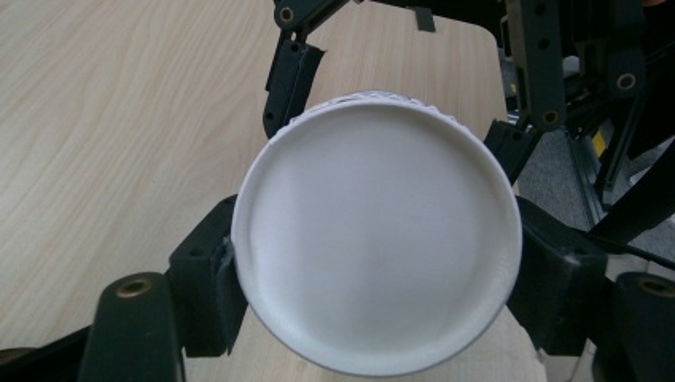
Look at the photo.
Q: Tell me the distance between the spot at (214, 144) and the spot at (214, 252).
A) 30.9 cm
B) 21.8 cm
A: B
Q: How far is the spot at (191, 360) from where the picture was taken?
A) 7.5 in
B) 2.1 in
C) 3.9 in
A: A
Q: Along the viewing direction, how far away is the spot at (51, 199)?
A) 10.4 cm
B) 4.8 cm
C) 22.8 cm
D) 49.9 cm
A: C
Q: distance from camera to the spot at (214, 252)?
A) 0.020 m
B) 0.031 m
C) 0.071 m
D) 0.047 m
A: C
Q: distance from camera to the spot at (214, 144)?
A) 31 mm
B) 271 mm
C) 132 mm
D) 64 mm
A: B
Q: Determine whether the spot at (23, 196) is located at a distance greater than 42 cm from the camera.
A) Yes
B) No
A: B
